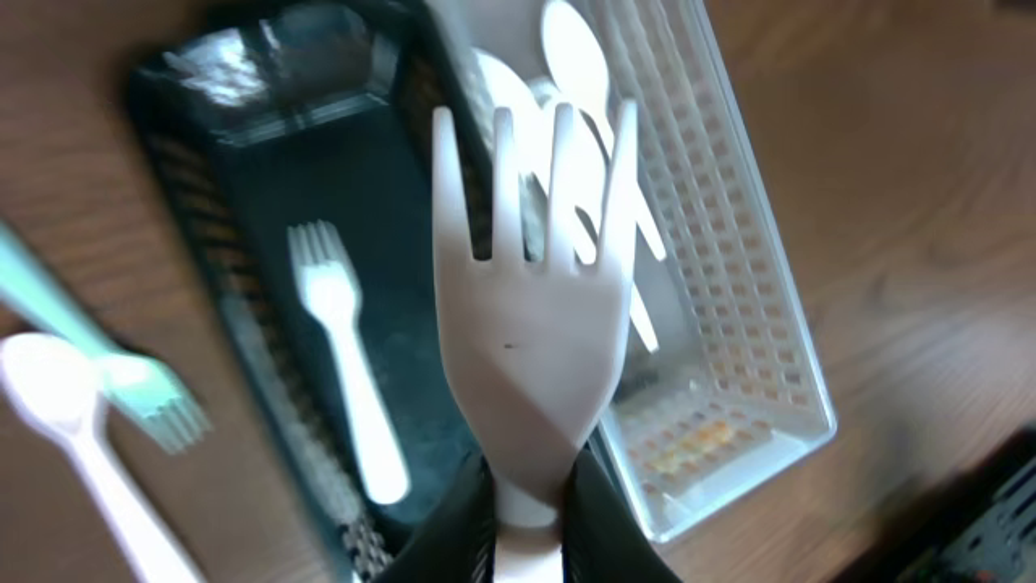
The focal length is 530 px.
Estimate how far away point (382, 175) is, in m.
0.29
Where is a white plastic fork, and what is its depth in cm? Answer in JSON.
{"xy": [326, 276], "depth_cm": 28.2}
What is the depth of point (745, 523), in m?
0.38
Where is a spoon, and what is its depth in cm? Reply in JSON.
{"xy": [52, 381], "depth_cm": 24.7}
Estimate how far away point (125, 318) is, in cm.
26.2
